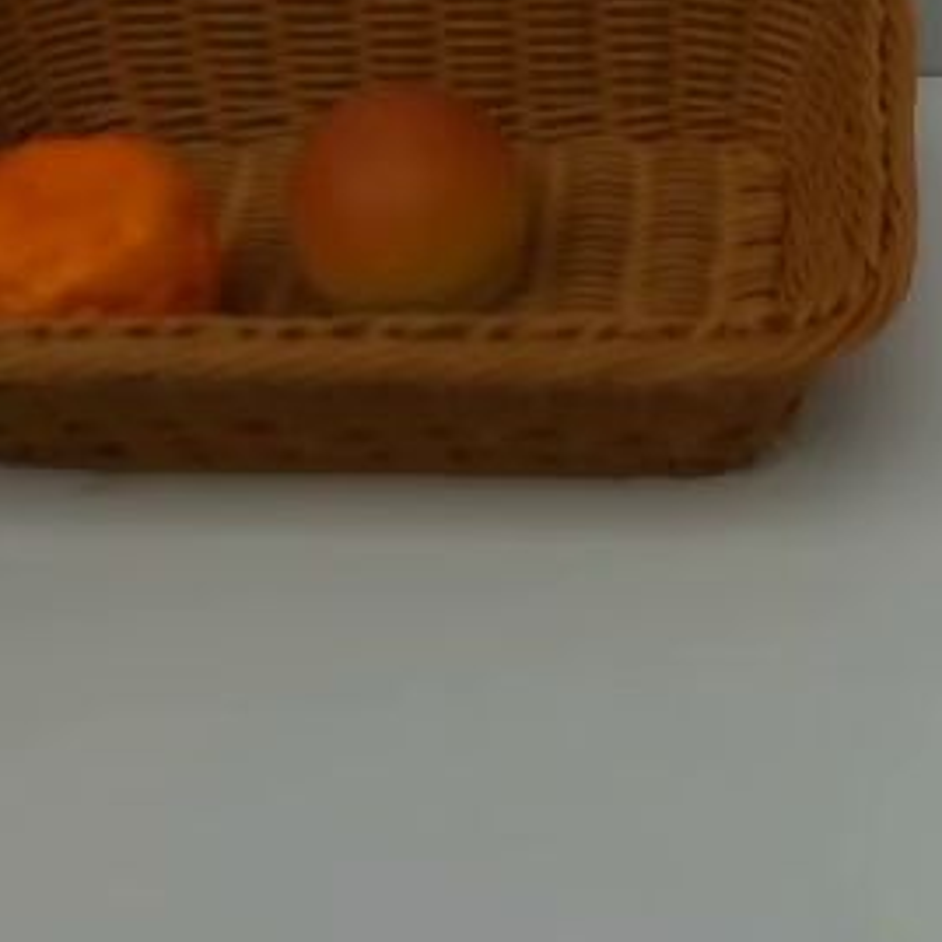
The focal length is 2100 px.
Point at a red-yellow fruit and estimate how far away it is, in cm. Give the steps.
Pixel: (411, 197)
Endpoints: (292, 197), (530, 197)
Span in the image = 530 - 292 = 238 px
True span ≈ 6.4 cm
Depth = focal length × true span / span in the image = 2100 × 6.4 / 238 = 56.5 cm
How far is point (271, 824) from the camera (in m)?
0.484
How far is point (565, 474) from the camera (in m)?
0.551
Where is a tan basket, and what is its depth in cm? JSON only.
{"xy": [702, 78], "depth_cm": 62.8}
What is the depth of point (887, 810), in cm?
47.1
